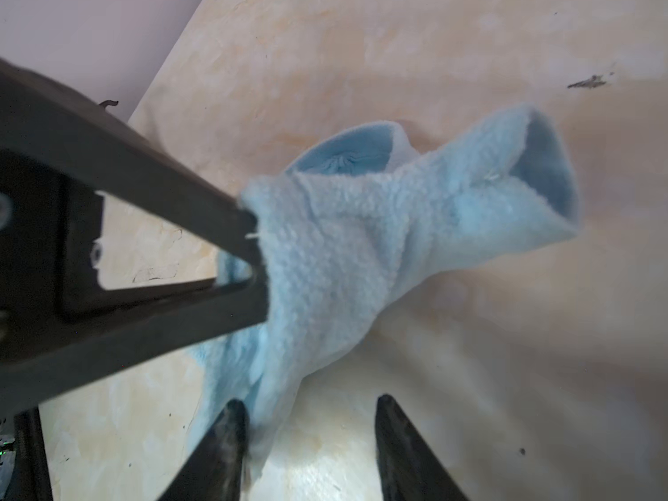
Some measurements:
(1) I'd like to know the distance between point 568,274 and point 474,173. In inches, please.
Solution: Best guess: 3.5 inches.
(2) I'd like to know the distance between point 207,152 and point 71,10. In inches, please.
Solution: Best guess: 14.0 inches.
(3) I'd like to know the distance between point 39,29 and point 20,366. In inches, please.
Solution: Best guess: 22.7 inches.
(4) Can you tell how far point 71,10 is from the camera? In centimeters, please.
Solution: Looks like 39.5 centimeters.
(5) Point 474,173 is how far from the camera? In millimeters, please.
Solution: It's 75 millimeters away.
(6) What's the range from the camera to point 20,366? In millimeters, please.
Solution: The depth is 50 millimeters.
